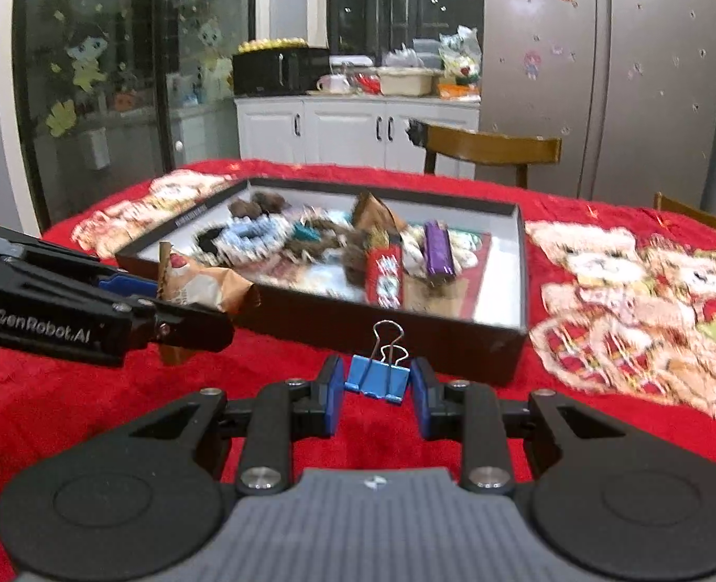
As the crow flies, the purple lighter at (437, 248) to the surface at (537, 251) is 12.9 cm.
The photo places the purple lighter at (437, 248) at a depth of 30.0 cm.
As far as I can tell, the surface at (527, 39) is 102.1 cm from the camera.
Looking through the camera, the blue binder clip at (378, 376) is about 14.4 cm away.
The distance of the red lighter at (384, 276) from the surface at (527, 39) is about 125.1 cm.
